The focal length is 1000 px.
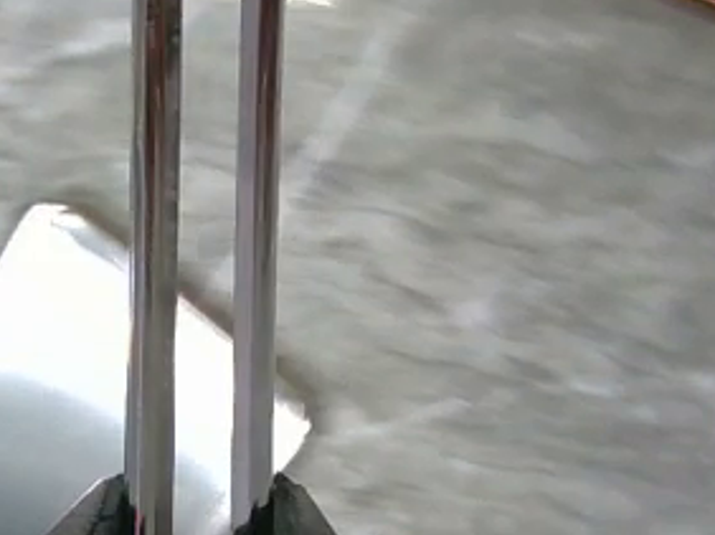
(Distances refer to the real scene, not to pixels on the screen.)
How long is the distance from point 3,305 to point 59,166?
0.053 m

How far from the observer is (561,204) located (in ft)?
1.005

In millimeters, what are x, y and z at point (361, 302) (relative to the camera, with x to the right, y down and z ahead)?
(0, 12, 320)

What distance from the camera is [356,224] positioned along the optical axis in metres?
0.316

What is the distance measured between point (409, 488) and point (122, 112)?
0.153 m

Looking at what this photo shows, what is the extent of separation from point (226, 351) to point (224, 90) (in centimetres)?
8.3

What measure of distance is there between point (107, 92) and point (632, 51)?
0.517 feet

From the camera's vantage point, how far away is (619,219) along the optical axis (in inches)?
12.01

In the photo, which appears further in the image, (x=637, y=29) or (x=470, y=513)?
(x=470, y=513)

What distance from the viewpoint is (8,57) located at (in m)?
0.322

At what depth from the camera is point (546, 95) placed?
30.2cm

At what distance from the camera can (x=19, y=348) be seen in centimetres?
33.8

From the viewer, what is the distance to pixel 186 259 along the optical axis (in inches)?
12.81

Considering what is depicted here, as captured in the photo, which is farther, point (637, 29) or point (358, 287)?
point (358, 287)

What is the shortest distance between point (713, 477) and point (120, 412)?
0.192 metres

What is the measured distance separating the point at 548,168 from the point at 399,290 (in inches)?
2.24

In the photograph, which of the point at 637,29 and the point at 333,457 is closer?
the point at 637,29

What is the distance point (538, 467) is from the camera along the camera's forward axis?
321 millimetres

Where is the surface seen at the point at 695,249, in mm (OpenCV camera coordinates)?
(96, -4, 303)

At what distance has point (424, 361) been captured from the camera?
1.050 feet

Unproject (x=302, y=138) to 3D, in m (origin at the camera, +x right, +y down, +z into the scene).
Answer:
(-0.018, -0.039, 0.314)
